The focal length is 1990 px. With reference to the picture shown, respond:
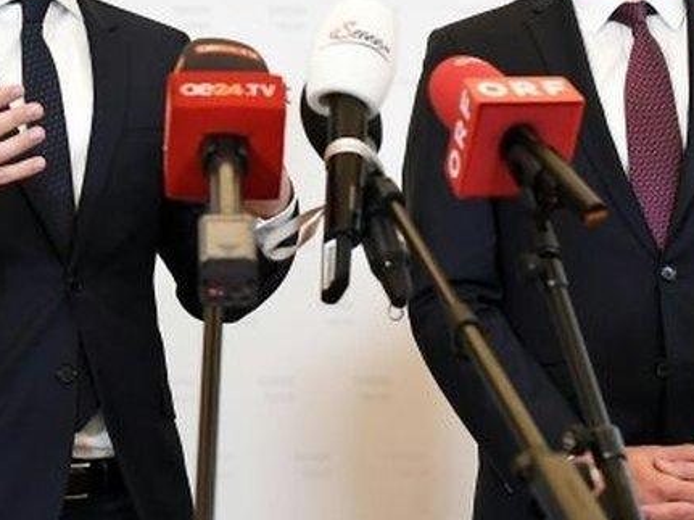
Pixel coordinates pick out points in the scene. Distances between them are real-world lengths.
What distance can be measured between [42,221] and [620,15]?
0.90 metres

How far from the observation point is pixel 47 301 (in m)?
2.41

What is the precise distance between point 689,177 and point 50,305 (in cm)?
86

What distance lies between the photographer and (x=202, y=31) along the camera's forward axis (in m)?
3.78

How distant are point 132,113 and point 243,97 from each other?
0.75m

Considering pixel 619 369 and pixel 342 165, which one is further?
pixel 619 369

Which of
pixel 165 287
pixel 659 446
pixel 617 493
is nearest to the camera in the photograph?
pixel 617 493

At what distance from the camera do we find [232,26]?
3.79m

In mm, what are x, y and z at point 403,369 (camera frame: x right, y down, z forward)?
(106, 207, 3804)

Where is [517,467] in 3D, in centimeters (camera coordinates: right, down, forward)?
(14, 17, 163)

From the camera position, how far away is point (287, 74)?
3.78 meters

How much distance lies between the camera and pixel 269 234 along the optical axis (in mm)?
2258

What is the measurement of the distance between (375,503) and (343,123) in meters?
2.00

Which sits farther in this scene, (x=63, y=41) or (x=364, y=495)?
(x=364, y=495)

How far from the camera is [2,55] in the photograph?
256 centimetres

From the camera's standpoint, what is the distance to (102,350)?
2415 millimetres

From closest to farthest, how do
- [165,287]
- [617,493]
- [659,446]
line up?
[617,493] → [659,446] → [165,287]

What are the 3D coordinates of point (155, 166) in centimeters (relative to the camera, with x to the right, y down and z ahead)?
(-24, -12, 253)

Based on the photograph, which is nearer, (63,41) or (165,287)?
(63,41)

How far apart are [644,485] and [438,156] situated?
0.53m

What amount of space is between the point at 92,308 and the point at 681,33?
95 centimetres

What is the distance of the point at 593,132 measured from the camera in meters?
2.66

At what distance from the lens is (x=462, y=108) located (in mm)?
1858
